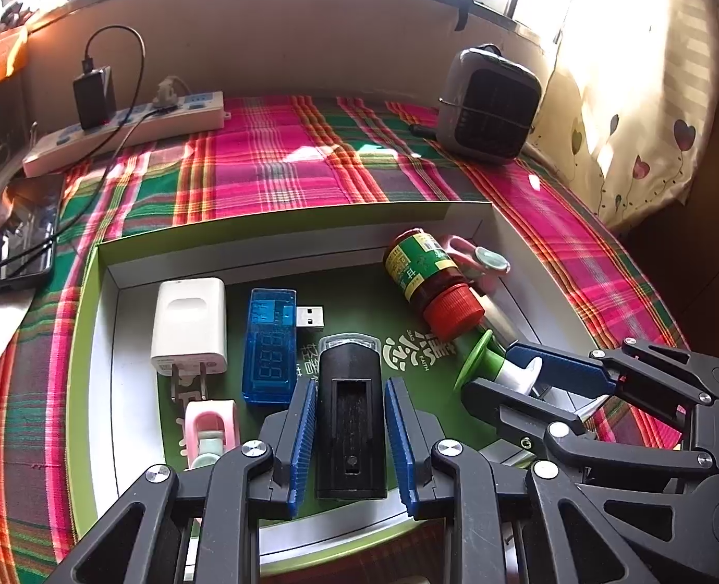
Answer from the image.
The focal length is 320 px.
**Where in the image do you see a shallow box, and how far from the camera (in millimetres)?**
(x=104, y=315), 118 mm

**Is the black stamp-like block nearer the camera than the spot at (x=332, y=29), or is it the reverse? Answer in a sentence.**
Looking at the black stamp-like block and the spot at (x=332, y=29), what sits nearer the lens is the black stamp-like block.

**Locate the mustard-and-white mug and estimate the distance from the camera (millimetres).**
I can't spot any mustard-and-white mug.

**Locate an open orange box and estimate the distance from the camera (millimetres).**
I can't tell, because I don't see any open orange box.

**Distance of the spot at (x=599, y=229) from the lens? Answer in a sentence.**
Looking through the camera, the spot at (x=599, y=229) is about 329 mm away.

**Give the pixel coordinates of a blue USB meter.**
(x=268, y=346)

